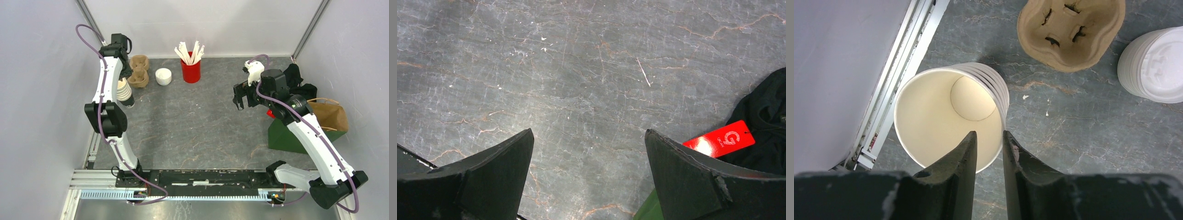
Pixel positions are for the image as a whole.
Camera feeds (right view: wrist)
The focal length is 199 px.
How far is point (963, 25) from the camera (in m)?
0.316
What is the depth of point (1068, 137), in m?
0.344
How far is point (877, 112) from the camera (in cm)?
41.9
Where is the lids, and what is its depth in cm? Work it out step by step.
Pixel: (1156, 64)
Opposite edges: (1149, 32), (1149, 99)
Size in pixels = 99 - 32 = 67 px
True size ≈ 8.5 cm
Distance = focal length * true size / size in pixels = 199 * 8.5 / 67 = 25.2 cm
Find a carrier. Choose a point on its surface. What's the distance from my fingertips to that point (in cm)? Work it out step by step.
Where the fingertips would meet: pixel (988, 135), depth ≈ 14.9 cm
Carrier: pixel (1069, 32), depth ≈ 26.4 cm
Ahead = object depth - fingertip depth = 26.4 - 14.9 = 11.5 cm
Right of the fingertips ≈ 10.6 cm
Down from the fingertips ≈ -12.4 cm
Distance = sqrt(ahead^2 + right^2 + down^2) = sqrt(11.5^2 + 10.6^2 + (-12.4)^2) = 20.0 cm
